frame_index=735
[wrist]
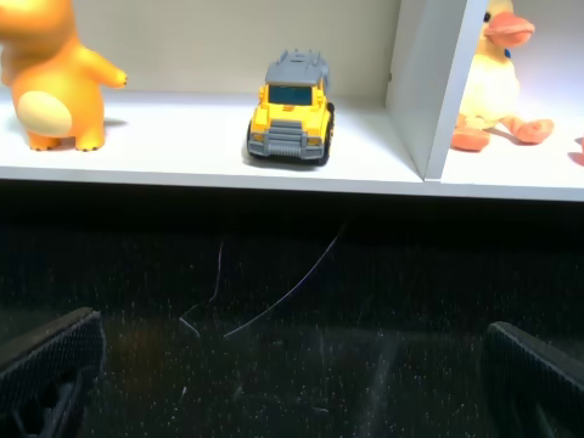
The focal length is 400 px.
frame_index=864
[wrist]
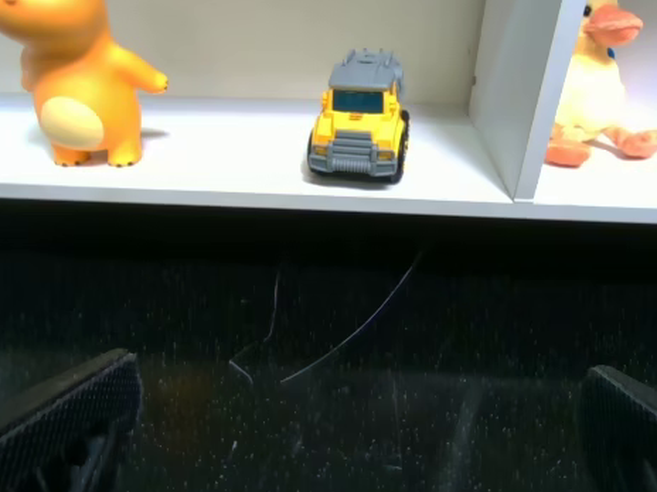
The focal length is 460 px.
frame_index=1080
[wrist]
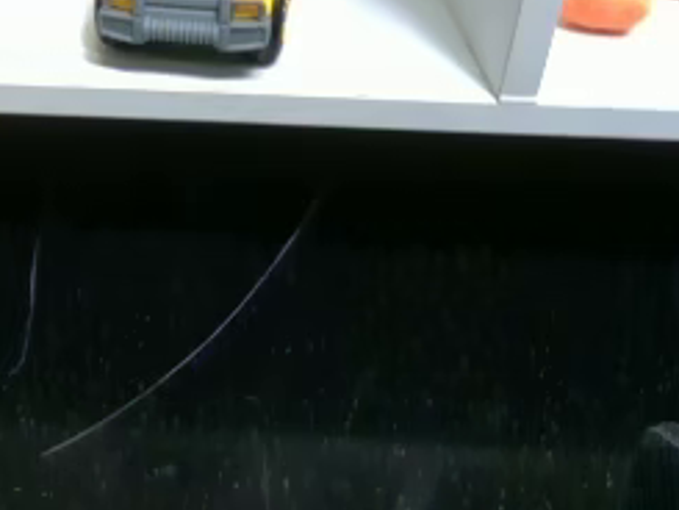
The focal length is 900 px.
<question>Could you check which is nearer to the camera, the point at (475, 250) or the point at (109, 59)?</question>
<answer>The point at (109, 59) is closest.</answer>
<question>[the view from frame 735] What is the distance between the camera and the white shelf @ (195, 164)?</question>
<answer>That's 30.6 cm.</answer>
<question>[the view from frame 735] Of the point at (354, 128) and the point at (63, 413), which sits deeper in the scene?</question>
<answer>The point at (354, 128) is deeper.</answer>
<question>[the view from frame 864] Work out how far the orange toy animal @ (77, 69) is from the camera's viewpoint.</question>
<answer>Roughly 29.7 cm.</answer>
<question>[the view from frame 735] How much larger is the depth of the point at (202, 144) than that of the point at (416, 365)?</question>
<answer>Looks like 6.9 cm.</answer>
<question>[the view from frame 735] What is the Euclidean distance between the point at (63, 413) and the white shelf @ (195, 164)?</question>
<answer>23.9 cm or so.</answer>
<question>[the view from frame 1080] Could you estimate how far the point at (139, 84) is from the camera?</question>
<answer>I'd say 28.7 cm.</answer>
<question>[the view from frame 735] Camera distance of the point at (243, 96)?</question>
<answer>Roughly 43.9 cm.</answer>
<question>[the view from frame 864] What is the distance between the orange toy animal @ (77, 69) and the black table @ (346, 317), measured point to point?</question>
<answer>Best guess: 24.4 cm.</answer>
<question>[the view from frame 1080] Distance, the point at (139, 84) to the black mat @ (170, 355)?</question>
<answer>About 9.9 cm apart.</answer>
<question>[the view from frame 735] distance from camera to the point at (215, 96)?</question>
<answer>I'd say 43.8 cm.</answer>
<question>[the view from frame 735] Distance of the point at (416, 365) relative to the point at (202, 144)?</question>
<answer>Straight line: 24.0 cm.</answer>
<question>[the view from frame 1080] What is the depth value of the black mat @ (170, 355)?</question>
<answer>Close to 32.2 cm.</answer>
